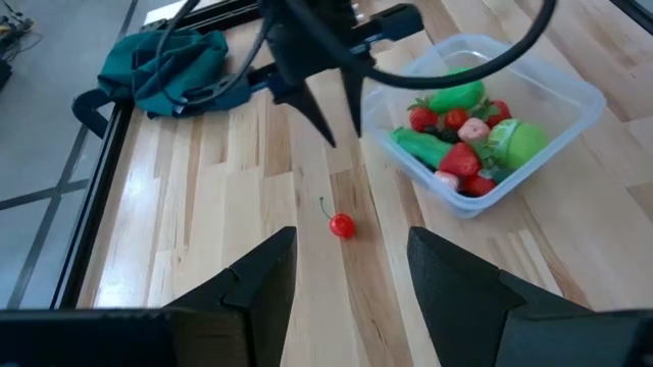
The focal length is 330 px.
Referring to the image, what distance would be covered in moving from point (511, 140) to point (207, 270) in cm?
33.4

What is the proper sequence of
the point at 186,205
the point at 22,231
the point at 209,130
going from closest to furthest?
the point at 186,205, the point at 209,130, the point at 22,231

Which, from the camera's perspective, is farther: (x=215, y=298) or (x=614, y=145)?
(x=614, y=145)

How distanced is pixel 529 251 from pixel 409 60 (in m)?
0.288

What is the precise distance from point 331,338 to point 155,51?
0.502 metres

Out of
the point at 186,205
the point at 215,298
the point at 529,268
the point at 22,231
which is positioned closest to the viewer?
the point at 215,298

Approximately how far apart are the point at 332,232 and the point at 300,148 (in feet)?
0.417

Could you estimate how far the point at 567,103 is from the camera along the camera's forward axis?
35.2 centimetres

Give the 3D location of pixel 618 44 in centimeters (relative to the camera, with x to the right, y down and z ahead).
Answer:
(33.6, -16.5, 37.9)

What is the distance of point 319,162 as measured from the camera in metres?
0.400

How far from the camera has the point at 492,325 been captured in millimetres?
63

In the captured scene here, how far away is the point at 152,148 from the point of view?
489 millimetres

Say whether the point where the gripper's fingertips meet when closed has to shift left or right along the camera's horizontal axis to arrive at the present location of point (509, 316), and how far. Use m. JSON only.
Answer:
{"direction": "right", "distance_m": 0.022}

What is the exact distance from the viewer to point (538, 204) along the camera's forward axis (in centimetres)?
30.9

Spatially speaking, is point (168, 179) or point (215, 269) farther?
point (168, 179)

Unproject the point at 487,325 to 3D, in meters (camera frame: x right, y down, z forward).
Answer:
(0.031, 0.027, 0.065)

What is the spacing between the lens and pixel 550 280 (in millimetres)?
275

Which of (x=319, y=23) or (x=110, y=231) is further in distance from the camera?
(x=110, y=231)

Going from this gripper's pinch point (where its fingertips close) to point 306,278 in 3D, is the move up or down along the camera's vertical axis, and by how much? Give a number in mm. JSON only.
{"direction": "down", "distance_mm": 73}

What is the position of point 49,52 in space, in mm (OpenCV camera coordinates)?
(-2305, -1107, 2694)

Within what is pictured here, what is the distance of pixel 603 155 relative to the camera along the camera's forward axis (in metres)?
0.318

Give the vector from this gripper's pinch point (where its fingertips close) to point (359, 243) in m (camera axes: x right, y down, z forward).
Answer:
(0.021, 0.038, 0.225)

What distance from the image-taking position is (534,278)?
27.9cm

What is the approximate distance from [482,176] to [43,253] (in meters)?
2.012

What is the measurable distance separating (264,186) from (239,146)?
8.3 centimetres

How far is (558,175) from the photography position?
318 millimetres

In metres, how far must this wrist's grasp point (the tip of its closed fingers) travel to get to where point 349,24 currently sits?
0.208
